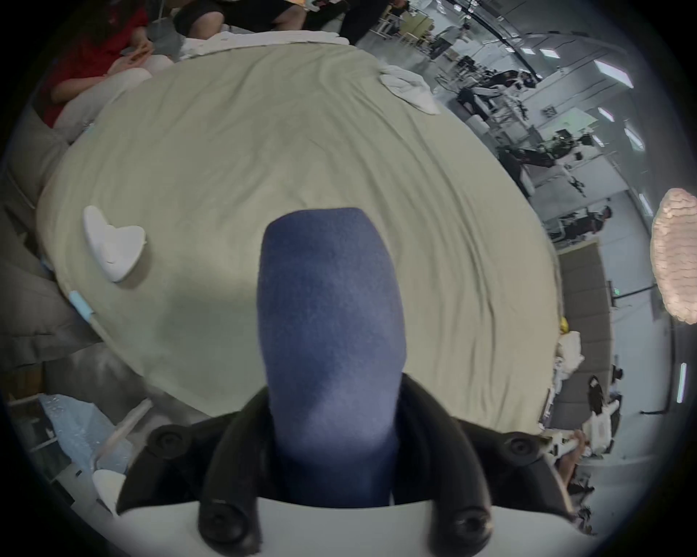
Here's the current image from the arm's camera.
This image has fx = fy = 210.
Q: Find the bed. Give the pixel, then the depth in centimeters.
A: (227,151), 21 cm
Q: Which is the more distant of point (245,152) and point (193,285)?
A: Point (245,152)
